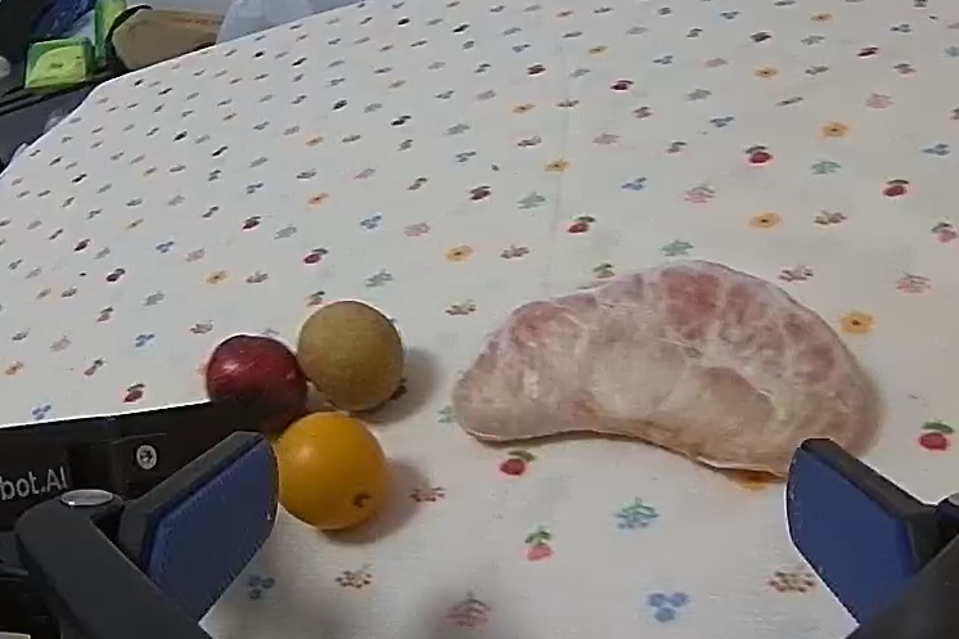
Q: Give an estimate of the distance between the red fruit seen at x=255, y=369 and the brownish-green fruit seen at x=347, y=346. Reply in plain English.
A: The real-world distance between the red fruit seen at x=255, y=369 and the brownish-green fruit seen at x=347, y=346 is approximately 2.2 cm.
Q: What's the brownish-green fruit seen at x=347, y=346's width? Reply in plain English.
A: The brownish-green fruit seen at x=347, y=346 is approximately 2.7 cm in width.
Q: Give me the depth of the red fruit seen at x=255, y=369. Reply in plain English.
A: The z-distance from the camera to the red fruit seen at x=255, y=369 is 21.3 cm.
